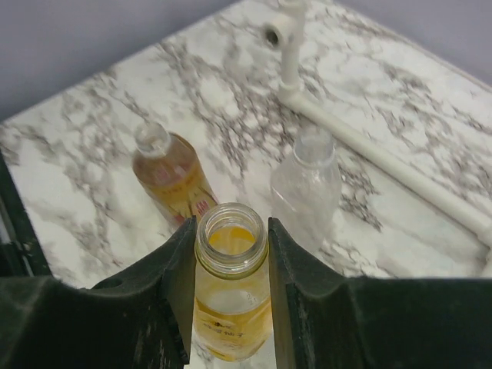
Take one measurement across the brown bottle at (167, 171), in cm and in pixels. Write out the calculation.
Physical size ≈ 6.2 cm
Opposite edges: (143, 188), (196, 153)
Apparent size = √((196 − 143)² + (188 − 153)²) = 64 px
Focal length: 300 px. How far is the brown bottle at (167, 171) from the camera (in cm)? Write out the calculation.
Distance = focal length × physical size / apparent size = 300 × 6.2 / 64 = 29.1 cm
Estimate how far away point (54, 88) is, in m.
0.581
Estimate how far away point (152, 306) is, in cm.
6.9
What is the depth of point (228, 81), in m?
0.545
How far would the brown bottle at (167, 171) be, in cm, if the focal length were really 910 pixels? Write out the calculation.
Distance = focal length × physical size / apparent size = 910 × 6.2 / 64 = 88.2 cm
